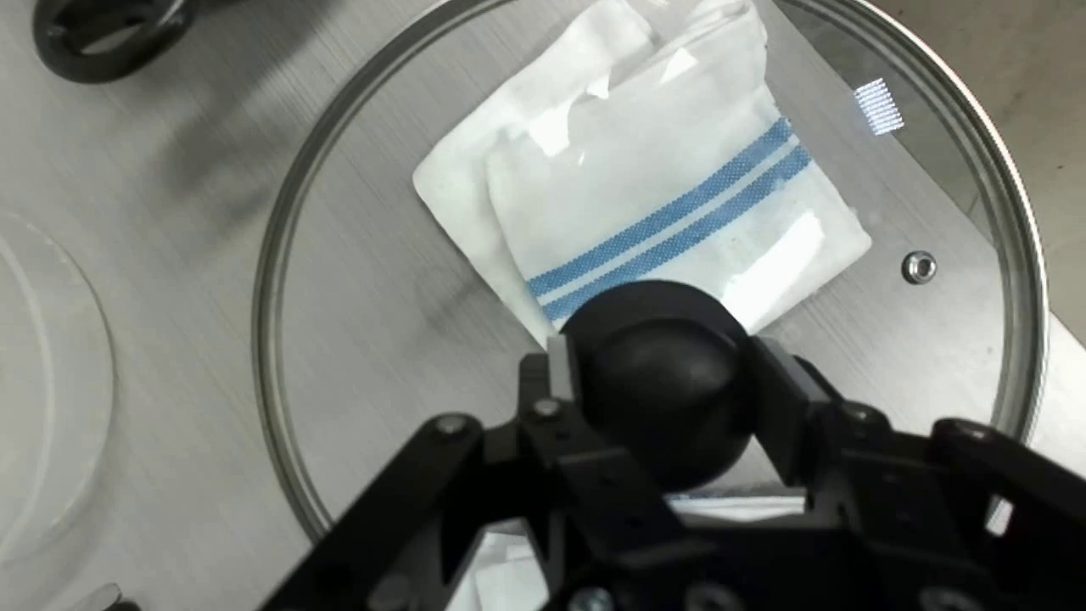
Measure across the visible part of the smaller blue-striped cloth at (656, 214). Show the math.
Actual size ≈ 14.6 cm
Opposite edges: (526, 280), (799, 142)
Size in pixels = √((799 − 526)² + (280 − 142)²) = 306 px
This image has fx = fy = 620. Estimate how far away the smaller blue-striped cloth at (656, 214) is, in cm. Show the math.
Distance from the camera = focal length × actual size / size in pixels = 620 × 14.6 / 306 = 29.6 cm
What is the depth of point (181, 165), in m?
0.37
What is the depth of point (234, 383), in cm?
36.9
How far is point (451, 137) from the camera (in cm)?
33.0
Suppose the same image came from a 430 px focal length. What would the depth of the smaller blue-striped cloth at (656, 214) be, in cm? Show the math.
Distance from the camera = focal length × actual size / size in pixels = 430 × 14.6 / 306 = 20.5 cm
